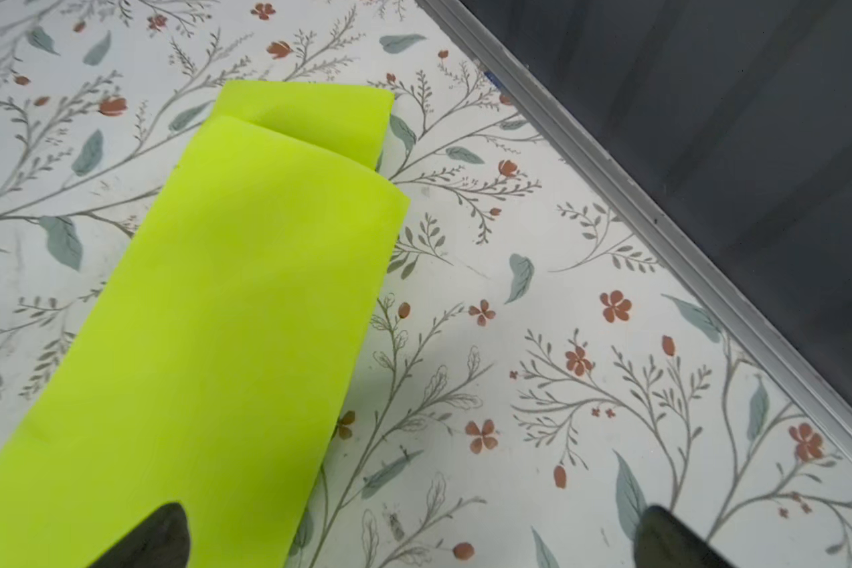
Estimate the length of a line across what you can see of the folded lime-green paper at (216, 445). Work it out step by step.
Real size ≈ 11.7 cm
Opposite edges: (67, 353), (307, 502)
Size in pixels = sqrt((307 - 67)^2 + (502 - 353)^2) = 282 px
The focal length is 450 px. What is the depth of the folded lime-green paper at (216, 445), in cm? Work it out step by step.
Distance = focal length * real size / size in pixels = 450 * 11.7 / 282 = 18.7 cm
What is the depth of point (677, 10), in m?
0.255
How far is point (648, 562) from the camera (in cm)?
9.1
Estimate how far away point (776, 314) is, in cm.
27.7
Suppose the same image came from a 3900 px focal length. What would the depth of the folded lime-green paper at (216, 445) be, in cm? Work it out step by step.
Distance = focal length * real size / size in pixels = 3900 * 11.7 / 282 = 161.8 cm
